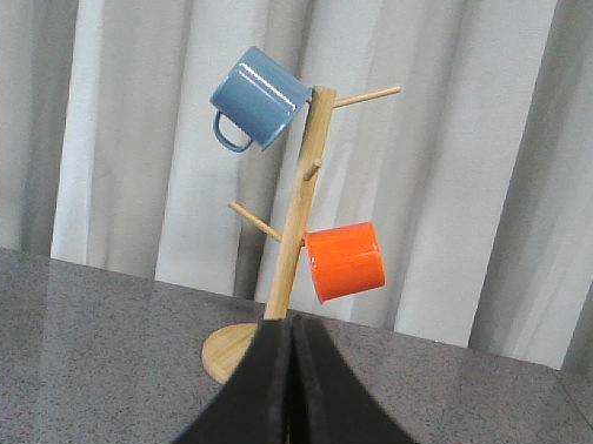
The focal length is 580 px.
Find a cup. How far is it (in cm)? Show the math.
Pixel: (260, 96)
Edge pixels: (221, 82), (283, 129)
Size in pixels = √((283 - 221)² + (129 - 82)²) = 78 px
Real size ≈ 6.8 cm
Distance from the camera = focal length · real size / size in pixels = 580 · 6.8 / 78 = 50.6 cm
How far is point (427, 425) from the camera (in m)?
0.560
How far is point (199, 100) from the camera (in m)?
0.682
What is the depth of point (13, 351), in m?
0.540
